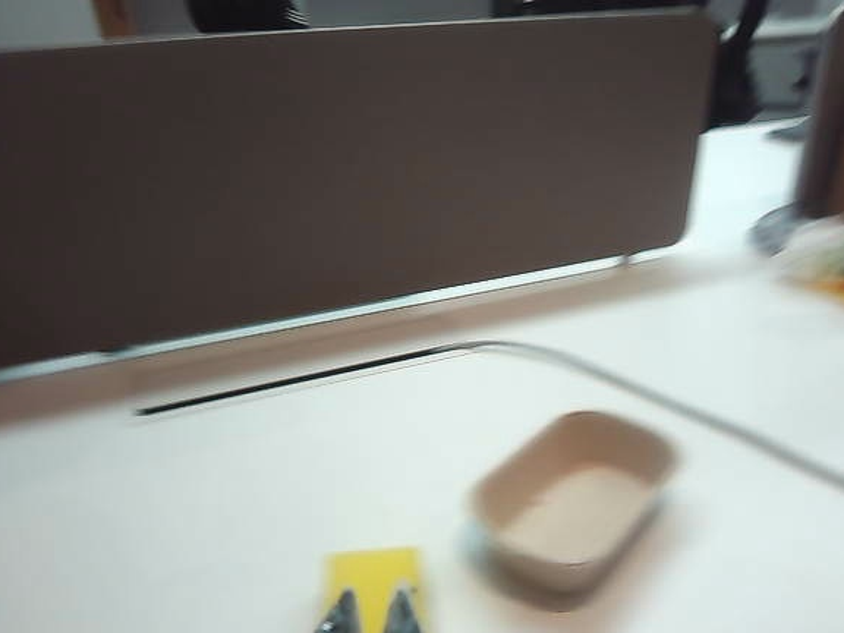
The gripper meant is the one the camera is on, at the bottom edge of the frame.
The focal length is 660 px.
gripper pushed 20 centimetres where it points... still short of the sponge @ (374, 576)?
yes

How far must I translate sideways so my jaws align with the sponge @ (374, 576)? Give it in cm. Roughly is fine.
left: 4 centimetres

